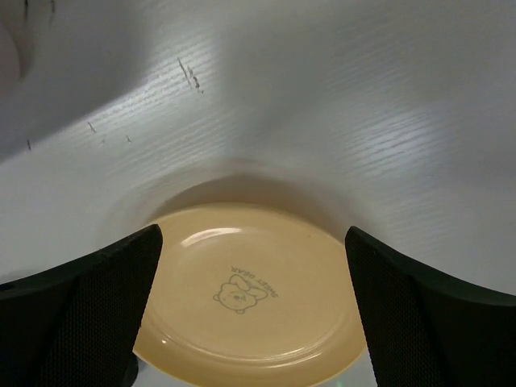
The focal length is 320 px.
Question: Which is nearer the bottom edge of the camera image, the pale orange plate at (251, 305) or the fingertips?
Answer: the pale orange plate at (251, 305)

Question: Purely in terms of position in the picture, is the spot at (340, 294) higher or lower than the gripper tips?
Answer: lower

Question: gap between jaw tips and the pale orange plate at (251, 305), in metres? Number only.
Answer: 0.13

